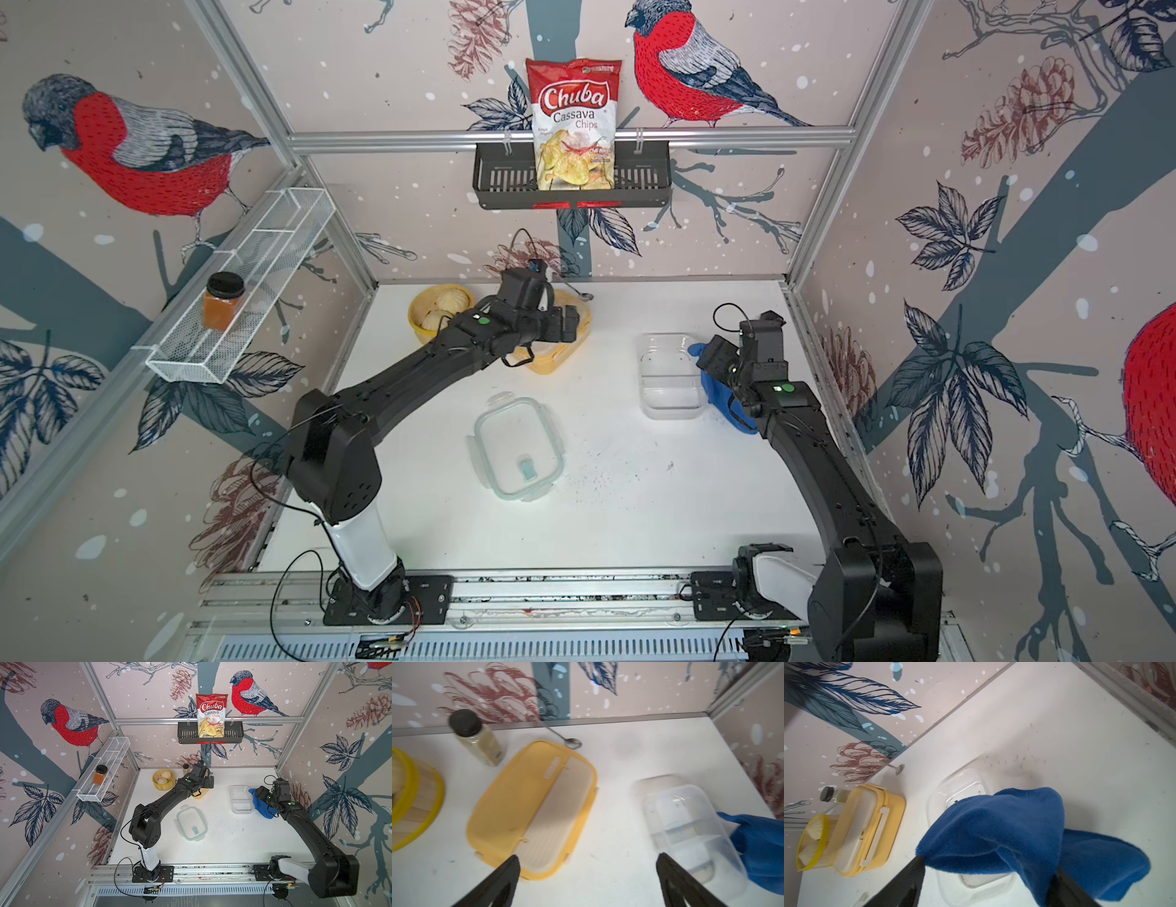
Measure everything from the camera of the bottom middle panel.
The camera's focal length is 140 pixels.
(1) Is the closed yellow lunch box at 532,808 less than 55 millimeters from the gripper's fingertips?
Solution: No
